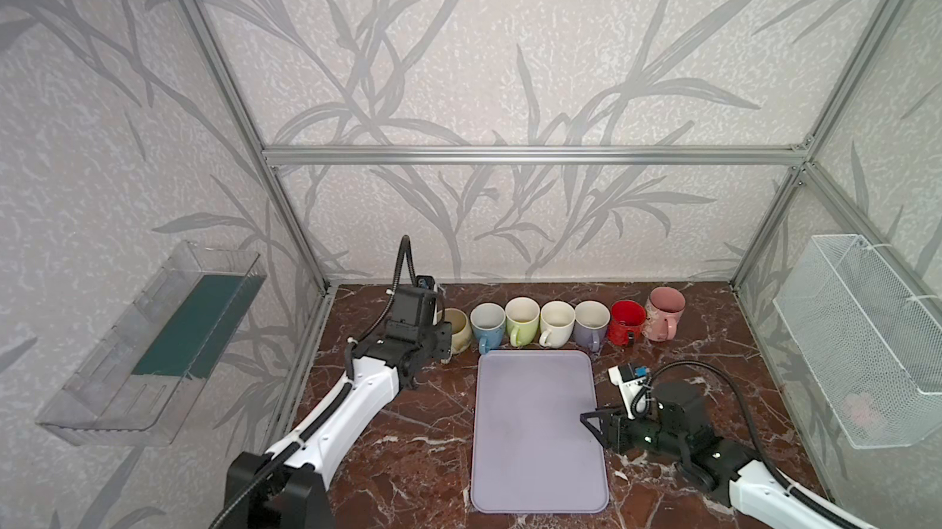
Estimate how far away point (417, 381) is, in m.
1.033
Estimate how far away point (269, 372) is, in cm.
103.1
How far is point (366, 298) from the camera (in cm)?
120.6
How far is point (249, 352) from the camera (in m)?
0.964
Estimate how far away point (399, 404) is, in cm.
99.5
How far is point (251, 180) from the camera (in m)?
0.960
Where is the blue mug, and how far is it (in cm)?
(488, 319), 105.5 cm
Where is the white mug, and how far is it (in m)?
(557, 317), 1.076 m
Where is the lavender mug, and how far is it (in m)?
(592, 317), 1.079 m
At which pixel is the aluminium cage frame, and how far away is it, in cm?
(274, 156), 95.9 cm
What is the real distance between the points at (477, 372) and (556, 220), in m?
0.443
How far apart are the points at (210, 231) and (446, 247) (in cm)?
53.6
